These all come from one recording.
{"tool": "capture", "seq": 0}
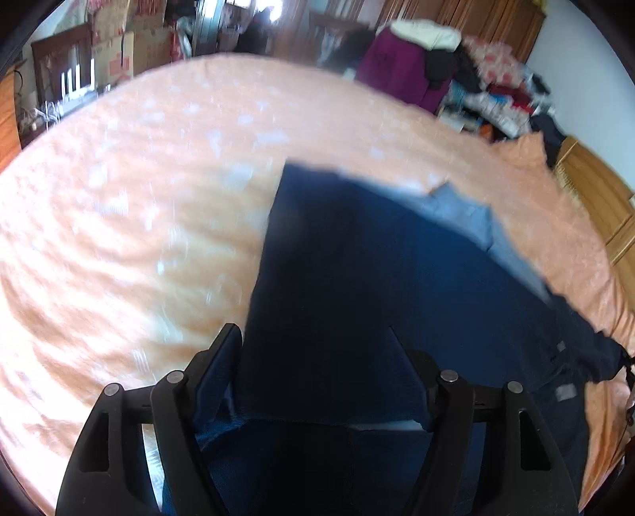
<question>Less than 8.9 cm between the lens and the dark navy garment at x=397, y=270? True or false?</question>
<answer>False.</answer>
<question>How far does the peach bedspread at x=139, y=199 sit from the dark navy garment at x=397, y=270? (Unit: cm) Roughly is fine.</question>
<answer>25</answer>
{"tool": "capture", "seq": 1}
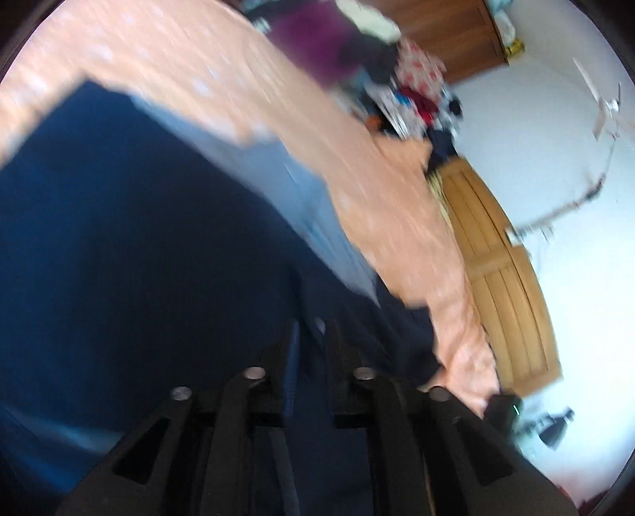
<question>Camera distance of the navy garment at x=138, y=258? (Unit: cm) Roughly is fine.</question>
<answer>11</answer>
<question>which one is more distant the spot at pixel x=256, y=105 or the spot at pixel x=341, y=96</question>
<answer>spot at pixel x=341, y=96</answer>
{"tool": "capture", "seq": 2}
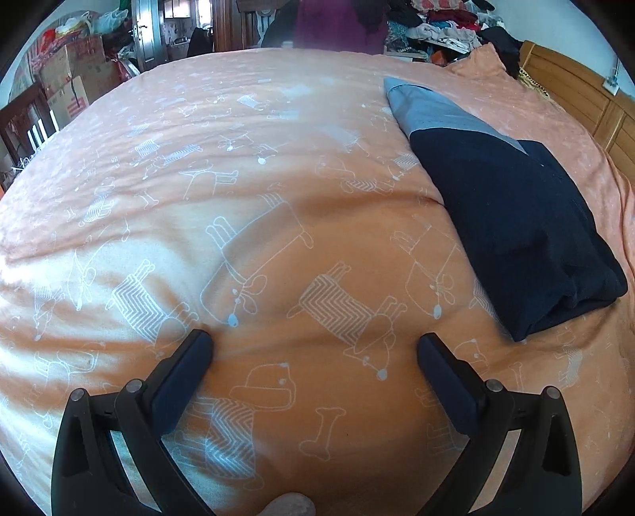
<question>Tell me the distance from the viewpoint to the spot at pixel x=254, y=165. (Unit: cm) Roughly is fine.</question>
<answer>18</answer>
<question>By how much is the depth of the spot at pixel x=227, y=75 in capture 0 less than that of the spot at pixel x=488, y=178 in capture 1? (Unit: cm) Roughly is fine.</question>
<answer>74</answer>
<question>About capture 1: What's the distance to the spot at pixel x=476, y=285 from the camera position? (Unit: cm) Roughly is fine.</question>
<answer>107</answer>
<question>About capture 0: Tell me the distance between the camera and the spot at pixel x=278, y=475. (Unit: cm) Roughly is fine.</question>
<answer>9</answer>
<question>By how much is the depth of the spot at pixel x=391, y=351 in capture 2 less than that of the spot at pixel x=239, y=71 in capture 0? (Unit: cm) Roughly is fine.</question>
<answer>42</answer>
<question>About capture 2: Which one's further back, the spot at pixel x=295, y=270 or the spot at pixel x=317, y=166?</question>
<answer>spot at pixel x=317, y=166</answer>
